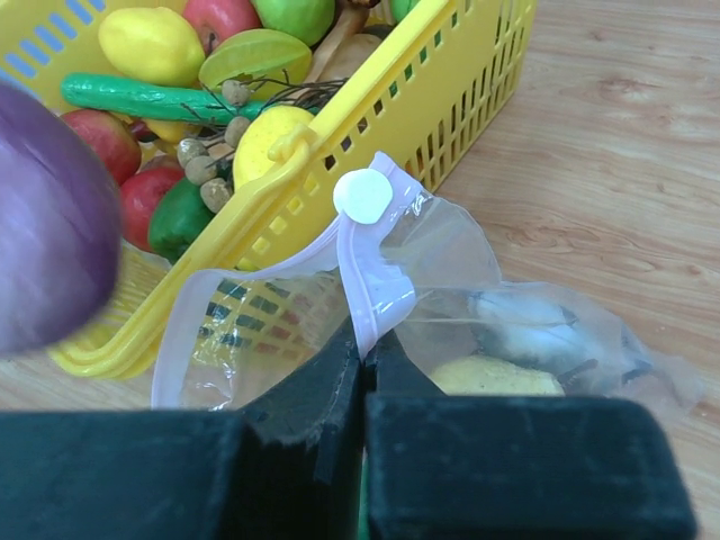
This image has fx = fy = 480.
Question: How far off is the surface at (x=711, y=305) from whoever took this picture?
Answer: Around 0.382 metres

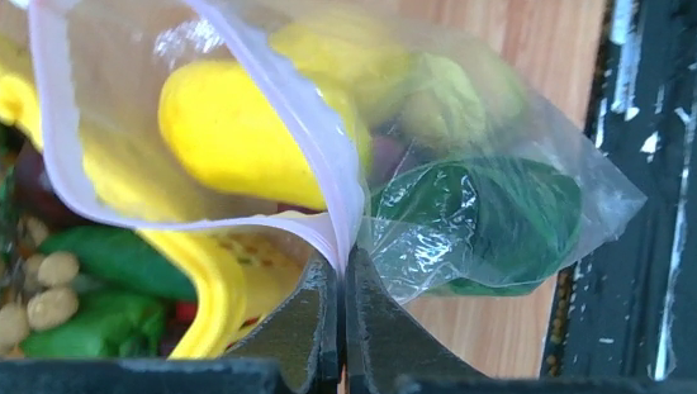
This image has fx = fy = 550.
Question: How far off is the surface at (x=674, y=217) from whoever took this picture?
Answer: Around 0.388 metres

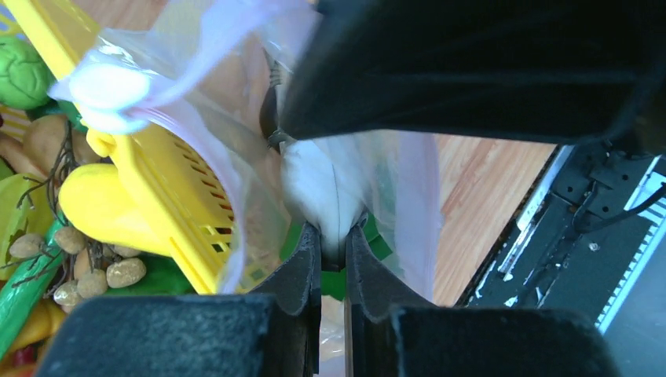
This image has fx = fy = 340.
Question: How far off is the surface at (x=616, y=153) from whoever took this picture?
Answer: Around 0.364 metres

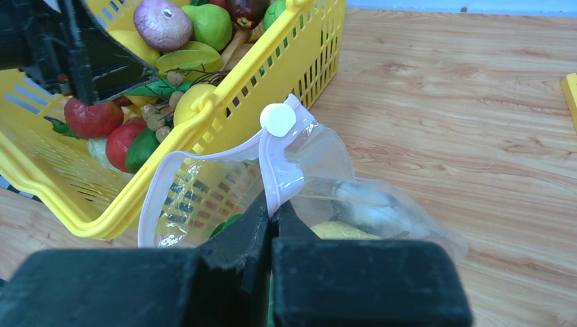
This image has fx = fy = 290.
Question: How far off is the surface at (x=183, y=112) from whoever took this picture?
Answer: Around 0.335 metres

